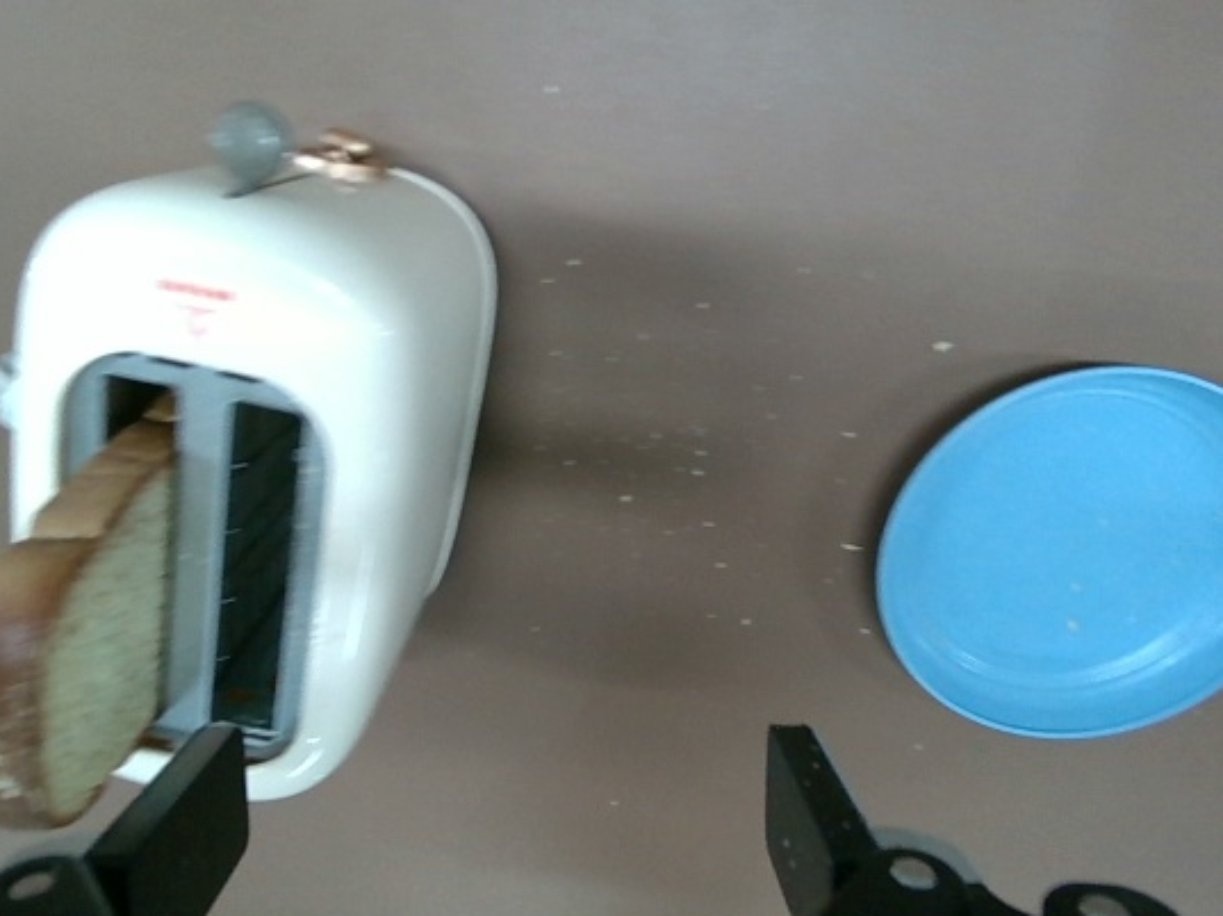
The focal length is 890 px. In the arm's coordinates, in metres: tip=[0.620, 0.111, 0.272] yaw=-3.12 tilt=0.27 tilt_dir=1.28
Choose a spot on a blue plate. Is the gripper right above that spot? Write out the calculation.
Blue plate: at (1082, 566)
Spot straight below the gripper: (590, 344)
Offset right in the picture ≈ 0.247 m
Offset up in the picture ≈ -0.113 m
Picture right, in the arm's axes = (cos(yaw), sin(yaw)) = (cos(-3.12), sin(-3.12)) = (-1.000, -0.022)
Picture up, in the arm's axes = (-sin(yaw), cos(yaw)) = (0.022, -1.000)
Move = offset right × picture right + offset up × picture up = 0.247 × (-1.000, -0.022) + (-0.113) × (0.022, -1.000) = (-0.249, 0.108) m
New position = tip + move = (0.620, 0.111) + (-0.249, 0.108) = (0.371, 0.219) m
Length of the move = √((-0.249)² + 0.108²) = 0.271 m
Lined up (within 0.02 m)? 0.271 ≥ 0.02, so no
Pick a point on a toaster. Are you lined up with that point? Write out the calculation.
Toaster: at (313, 304)
Spot straight below the gripper: (590, 344)
Offset right in the picture ≈ -0.073 m
Offset up in the picture ≈ 0.057 m
Picture right, in the arm's axes = (cos(yaw), sin(yaw)) = (cos(-3.12), sin(-3.12)) = (-1.000, -0.022)
Picture up, in the arm's axes = (-sin(yaw), cos(yaw)) = (0.022, -1.000)
Move = offset right × picture right + offset up × picture up = -0.073 × (-1.000, -0.022) + 0.057 × (0.022, -1.000) = (0.074, -0.055) m
New position = tip + move = (0.620, 0.111) + (0.074, -0.055) = (0.694, 0.056) m
Length of the move = √(0.074² + (-0.055)²) = 0.092 m
Lined up (within 0.02 m)? 0.092 ≥ 0.02, so no
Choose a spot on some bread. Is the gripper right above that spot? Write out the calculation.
Bread: at (64, 639)
Spot straight below the gripper: (590, 344)
Offset right in the picture ≈ -0.130 m
Offset up in the picture ≈ -0.021 m
Picture right, in the arm's axes = (cos(yaw), sin(yaw)) = (cos(-3.12), sin(-3.12)) = (-1.000, -0.022)
Picture up, in the arm's axes = (-sin(yaw), cos(yaw)) = (0.022, -1.000)
Move = offset right × picture right + offset up × picture up = -0.130 × (-1.000, -0.022) + (-0.021) × (0.022, -1.000) = (0.130, 0.024) m
New position = tip + move = (0.620, 0.111) + (0.130, 0.024) = (0.750, 0.135) m
Length of the move = √(0.130² + 0.024²) = 0.132 m
Lined up (within 0.02 m)? 0.132 ≥ 0.02, so no
